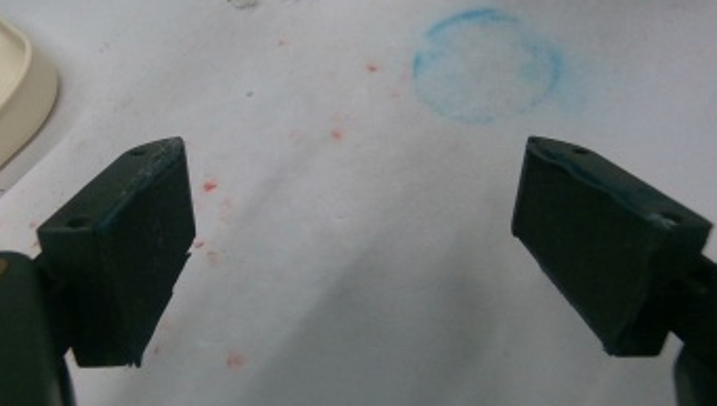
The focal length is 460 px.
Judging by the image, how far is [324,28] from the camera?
0.174 metres

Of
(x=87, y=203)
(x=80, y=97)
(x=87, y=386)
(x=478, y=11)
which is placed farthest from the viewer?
(x=80, y=97)

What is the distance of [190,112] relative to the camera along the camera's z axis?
168 millimetres

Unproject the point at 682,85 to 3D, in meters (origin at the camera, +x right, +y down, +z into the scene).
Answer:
(0.091, -0.033, 0.132)

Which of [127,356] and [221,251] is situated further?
[221,251]

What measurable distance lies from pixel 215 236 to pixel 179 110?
6.0 cm

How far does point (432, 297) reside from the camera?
118 millimetres

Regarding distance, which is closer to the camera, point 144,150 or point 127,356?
point 127,356

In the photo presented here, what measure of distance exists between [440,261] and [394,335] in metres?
0.023

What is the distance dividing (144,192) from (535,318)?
9.1 cm

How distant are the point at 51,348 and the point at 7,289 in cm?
1.5

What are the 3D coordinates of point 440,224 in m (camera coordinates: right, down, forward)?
(0.022, 0.006, 0.127)

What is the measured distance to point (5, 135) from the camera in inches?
6.64

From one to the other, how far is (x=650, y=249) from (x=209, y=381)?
0.342 feet

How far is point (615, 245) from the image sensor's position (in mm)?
75

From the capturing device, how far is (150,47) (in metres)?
0.193

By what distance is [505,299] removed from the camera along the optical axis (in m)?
0.114

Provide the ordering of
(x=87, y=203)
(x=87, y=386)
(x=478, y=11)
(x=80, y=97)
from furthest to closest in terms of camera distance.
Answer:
1. (x=80, y=97)
2. (x=478, y=11)
3. (x=87, y=386)
4. (x=87, y=203)

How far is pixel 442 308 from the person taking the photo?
4.57 inches

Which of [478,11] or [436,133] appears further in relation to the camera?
[478,11]

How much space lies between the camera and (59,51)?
8.15 inches

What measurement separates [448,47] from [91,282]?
0.131 m

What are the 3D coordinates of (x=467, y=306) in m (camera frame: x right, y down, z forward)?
(0.027, 0.026, 0.115)
